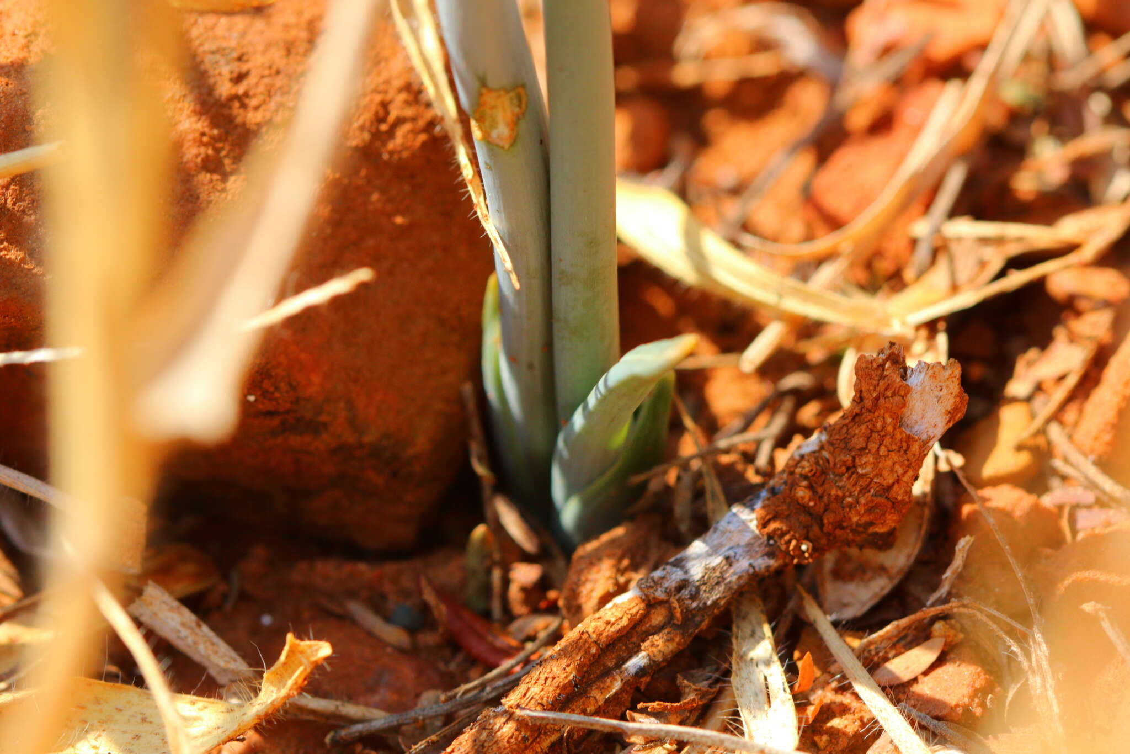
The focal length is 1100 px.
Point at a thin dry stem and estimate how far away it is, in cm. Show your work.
Pixel: (310, 298)
Opposite edges: (242, 328), (373, 271)
Apparent size = √((373 − 242)² + (328 − 271)²) = 143 px
Physical size ≈ 1.8 cm
Depth = focal length × physical size / apparent size = 1100 × 1.8 / 143 = 13.8 cm
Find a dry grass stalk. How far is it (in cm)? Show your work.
Pixel: (722, 260)
Opposite edges: (616, 208), (880, 328)
Apparent size = √((880 − 616)² + (328 − 208)²) = 290 px
Physical size ≈ 4.3 cm
Depth = focal length × physical size / apparent size = 1100 × 4.3 / 290 = 16.3 cm
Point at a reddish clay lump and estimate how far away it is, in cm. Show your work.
Pixel: (852, 467)
Opposite edges: (791, 555), (929, 365)
Apparent size = √((929 − 791)² + (555 − 365)²) = 235 px
Physical size ≈ 2.8 cm
Depth = focal length × physical size / apparent size = 1100 × 2.8 / 235 = 13.1 cm
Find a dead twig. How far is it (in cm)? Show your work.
Pixel: (422, 711)
Opposite edges: (325, 743), (529, 670)
Apparent size = √((529 − 325)² + (743 − 670)²) = 217 px
Physical size ≈ 2.7 cm
Depth = focal length × physical size / apparent size = 1100 × 2.7 / 217 = 13.7 cm
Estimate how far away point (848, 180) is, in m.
0.20
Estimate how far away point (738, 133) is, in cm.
22.7
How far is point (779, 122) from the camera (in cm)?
22.5
